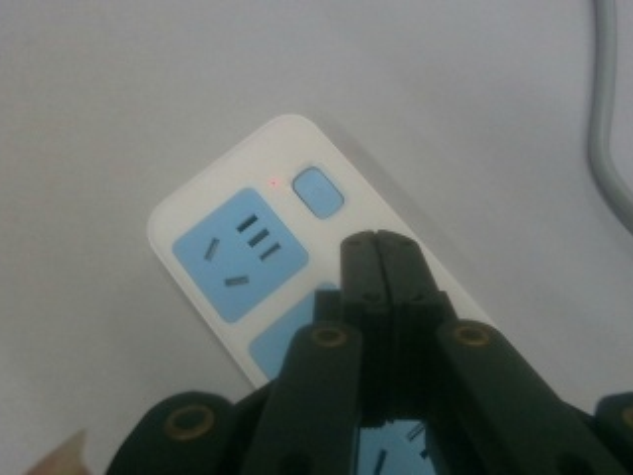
Q1. From the camera, how far is the small blue button seen at (315,190)? I need it in centimetres. Just the number.
A1. 14.5

Q2. Straight-line distance, the power strip seen at (250,228) to the small blue button seen at (315,190)? I need it in centimetres. Just the number.
A2. 2.5

Q3. Find the true width of the small blue button seen at (315,190). I need it in centimetres. Just the number.
A3. 1.1

Q4. Depth estimate for the power strip, please. I need it in centimetres. Just the number.
A4. 14.3

Q5. Please, the length of the small blue button seen at (315,190)? I need it in centimetres. Just the number.
A5. 1.8

